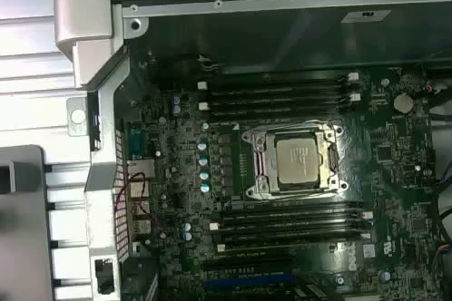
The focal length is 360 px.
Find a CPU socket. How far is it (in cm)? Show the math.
Position in the image: (295, 156)
Opposite edges: (254, 163), (338, 157)
Size in pixels = sqrt((338 - 254)**2 + (163 - 157)**2) = 84 px
Real size ~ 8.3 cm
Distance = focal length * real size / size in pixels = 360 * 8.3 / 84 = 35.6 cm
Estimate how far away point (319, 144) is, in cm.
35.5
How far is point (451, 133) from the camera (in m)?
0.368
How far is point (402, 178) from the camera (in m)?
0.361
